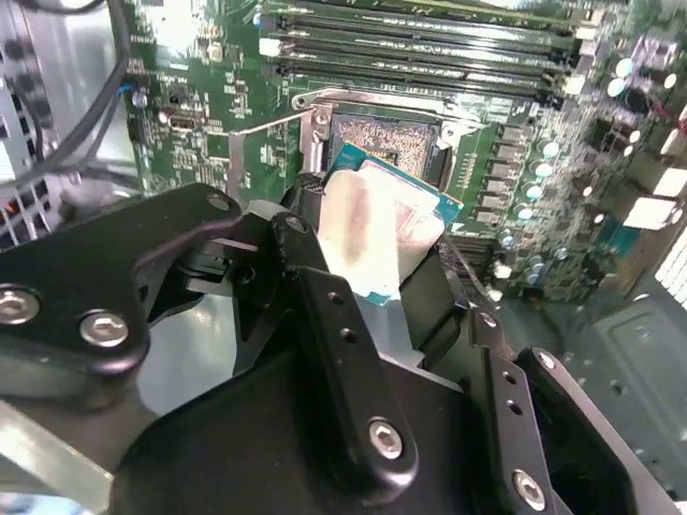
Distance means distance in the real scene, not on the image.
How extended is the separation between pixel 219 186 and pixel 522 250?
19.8cm

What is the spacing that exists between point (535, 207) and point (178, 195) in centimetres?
22.7

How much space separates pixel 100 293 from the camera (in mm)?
64

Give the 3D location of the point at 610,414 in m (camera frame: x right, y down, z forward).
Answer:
(0.141, 0.084, 0.222)

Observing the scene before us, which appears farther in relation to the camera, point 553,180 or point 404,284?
point 553,180

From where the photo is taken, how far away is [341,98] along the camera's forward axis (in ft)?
0.740

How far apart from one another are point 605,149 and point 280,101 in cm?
17.8

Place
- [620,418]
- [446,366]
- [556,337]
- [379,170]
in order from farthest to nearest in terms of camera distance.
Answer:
[556,337] > [620,418] > [379,170] > [446,366]

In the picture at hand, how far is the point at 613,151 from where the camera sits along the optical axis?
23.8 cm

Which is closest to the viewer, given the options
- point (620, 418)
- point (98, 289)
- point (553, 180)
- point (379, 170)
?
point (98, 289)

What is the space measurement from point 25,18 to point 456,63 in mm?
226

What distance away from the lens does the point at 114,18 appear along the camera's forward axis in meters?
0.202

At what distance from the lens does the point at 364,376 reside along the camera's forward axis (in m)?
0.070

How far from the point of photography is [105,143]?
0.260 metres

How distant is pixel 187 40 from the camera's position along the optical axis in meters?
0.213

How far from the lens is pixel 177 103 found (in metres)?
0.228

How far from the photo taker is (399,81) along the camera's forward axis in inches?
8.66

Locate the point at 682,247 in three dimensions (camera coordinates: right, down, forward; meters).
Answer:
(0.183, -0.004, 0.226)

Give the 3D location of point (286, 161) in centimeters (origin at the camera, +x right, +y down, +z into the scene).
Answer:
(-3.2, -5.5, 24.9)

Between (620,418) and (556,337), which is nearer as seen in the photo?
(620,418)

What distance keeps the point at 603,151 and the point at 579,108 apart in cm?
2.8

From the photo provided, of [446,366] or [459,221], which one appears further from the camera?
[459,221]

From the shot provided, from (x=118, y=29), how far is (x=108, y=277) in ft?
0.622
